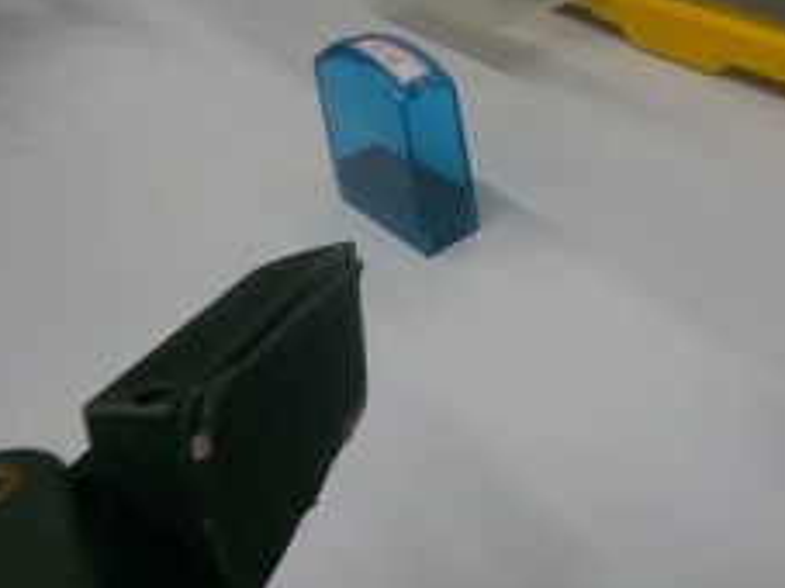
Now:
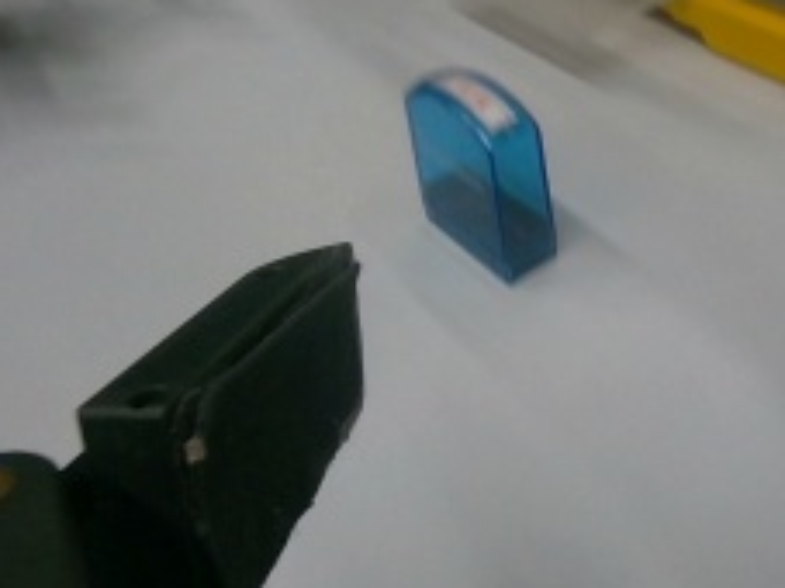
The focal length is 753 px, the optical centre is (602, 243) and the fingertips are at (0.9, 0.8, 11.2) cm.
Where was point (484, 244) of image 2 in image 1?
[401, 216]
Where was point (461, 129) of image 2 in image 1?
[374, 88]
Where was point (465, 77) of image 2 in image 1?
[378, 40]
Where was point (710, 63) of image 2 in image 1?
[633, 58]
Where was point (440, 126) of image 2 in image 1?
[352, 88]
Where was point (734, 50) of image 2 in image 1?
[656, 42]
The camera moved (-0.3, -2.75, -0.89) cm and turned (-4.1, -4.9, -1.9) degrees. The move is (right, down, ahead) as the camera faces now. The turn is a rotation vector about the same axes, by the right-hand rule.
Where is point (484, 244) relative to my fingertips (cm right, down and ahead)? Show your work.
Match in image 1: (401, 216)
Lens distortion: small
With the camera's turn undone = (401, 216) rotated by (4.1, 4.9, 1.9) degrees = (470, 157)
Disparity in y = 157 - 244 = -87 px
Pixels from centre = 157 - 243 = -86 px
Depth = (focal length * move down - pixels from centre * move ahead) / disparity = (753 * (-2.75) - (-86) * (-0.89)) / (-87) = (-2070.75 - 76.54) / (-87) = -2147.29 / (-87) = 24.7 cm
Right of the camera = (x - centre x) * depth / focal length = (484 - 602) * 24.7 / 753 = -3.9 cm
Down from the camera = (y - centre y) * depth / focal length = (244 - 243) * 24.7 / 753 = 0.0 cm
From the fingertips = (right, down, depth) - fingertips = (-3.9, 0.0, 24.7) - (0.9, 0.8, 11.2) = (-4.8, -0.8, 13.5) cm
Between the fingers? no
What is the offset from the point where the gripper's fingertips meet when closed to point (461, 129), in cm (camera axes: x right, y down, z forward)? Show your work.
Match in image 1: (374, 88)
Lens distortion: small
With the camera's turn undone = (374, 88) rotated by (4.1, 4.9, 1.9) degrees = (445, 28)
Disparity in y = 28 - 129 = -101 px
Pixels from centre = 28 - 243 = -215 px
Depth = (focal length * move down - pixels from centre * move ahead) / disparity = (753 * (-2.75) - (-215) * (-0.89)) / (-101) = (-2070.75 - 191.35) / (-101) = -2262.1 / (-101) = 22.4 cm
Right of the camera = (x - centre x) * depth / focal length = (461 - 602) * 22.4 / 753 = -4.2 cm
Down from the camera = (y - centre y) * depth / focal length = (129 - 243) * 22.4 / 753 = -3.4 cm
From the fingertips = (right, down, depth) - fingertips = (-4.2, -3.4, 22.4) - (0.9, 0.8, 11.2) = (-5.1, -4.2, 11.2) cm
Between the fingers? no
